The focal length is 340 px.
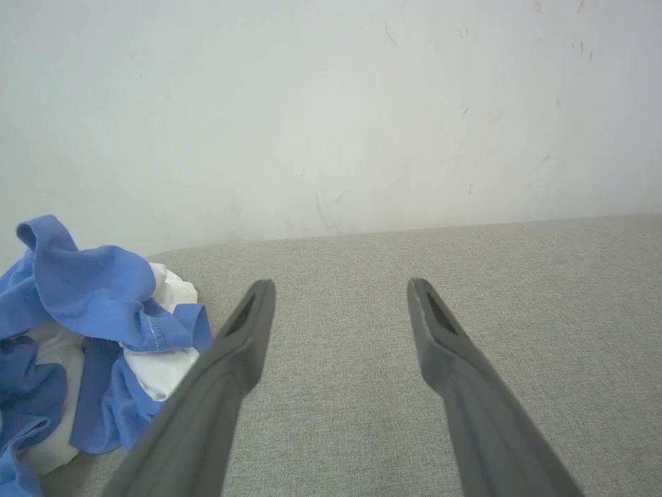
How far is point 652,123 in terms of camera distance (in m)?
0.511

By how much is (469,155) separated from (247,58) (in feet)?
1.215

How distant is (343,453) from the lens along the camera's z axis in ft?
0.712

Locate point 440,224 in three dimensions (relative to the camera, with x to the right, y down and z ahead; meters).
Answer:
(0.203, -0.043, 0.622)

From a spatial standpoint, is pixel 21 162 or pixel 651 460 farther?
pixel 21 162

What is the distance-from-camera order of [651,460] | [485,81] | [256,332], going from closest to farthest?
[256,332] < [651,460] < [485,81]

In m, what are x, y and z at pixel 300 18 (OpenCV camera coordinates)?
(-0.041, -0.304, 0.441)

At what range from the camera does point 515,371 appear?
9.68 inches

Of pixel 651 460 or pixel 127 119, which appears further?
pixel 127 119

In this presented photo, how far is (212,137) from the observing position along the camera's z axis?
53.2 cm

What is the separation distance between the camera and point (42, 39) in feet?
1.482

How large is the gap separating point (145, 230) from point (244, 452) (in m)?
0.512

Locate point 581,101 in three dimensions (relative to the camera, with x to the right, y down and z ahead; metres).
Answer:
(0.392, -0.231, 0.495)

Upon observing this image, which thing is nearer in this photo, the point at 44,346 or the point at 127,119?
the point at 44,346

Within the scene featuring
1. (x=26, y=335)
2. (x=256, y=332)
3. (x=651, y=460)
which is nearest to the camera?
(x=256, y=332)

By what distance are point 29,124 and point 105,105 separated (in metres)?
0.126

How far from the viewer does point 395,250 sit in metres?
0.410

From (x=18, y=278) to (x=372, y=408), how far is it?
26.8 centimetres

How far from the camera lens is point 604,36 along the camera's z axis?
0.441 metres

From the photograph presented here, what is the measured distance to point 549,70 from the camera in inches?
18.51

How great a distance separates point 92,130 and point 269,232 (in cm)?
30.9

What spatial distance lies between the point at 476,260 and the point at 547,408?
0.593ft

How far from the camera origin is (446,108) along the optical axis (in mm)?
504
